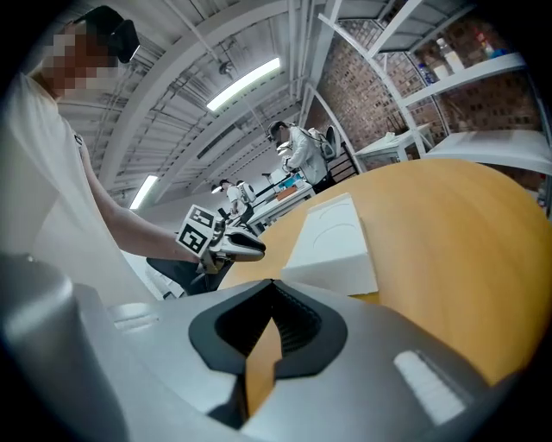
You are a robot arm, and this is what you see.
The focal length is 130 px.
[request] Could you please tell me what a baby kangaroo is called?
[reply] A baby kangaroo is called a joey.
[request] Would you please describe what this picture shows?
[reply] A wide-angle view past a gripper's black jaws shows a white box-like object on a rounded yellow-brown table, with a person in a white T-shirt holding another gripper on the left and other people working in the room behind.
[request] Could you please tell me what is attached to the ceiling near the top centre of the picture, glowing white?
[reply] A long strip light
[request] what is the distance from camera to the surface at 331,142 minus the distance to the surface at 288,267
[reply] Approx. 119.6 centimeters.
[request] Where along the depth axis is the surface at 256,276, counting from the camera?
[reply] Approx. 37.4 centimeters.
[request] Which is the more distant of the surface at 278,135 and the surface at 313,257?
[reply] The surface at 278,135.
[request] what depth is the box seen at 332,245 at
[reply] Approx. 19.0 centimeters.
